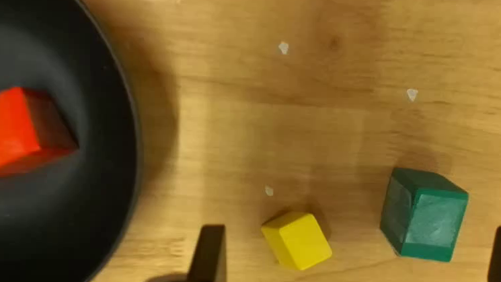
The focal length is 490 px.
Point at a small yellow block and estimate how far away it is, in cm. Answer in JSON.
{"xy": [298, 240], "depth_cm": 26.3}
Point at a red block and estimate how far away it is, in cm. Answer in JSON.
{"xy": [1, 133], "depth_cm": 21.9}
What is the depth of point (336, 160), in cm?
27.1
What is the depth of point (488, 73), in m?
0.261
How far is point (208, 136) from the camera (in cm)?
26.3
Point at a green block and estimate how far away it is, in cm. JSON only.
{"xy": [428, 217], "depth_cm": 24.0}
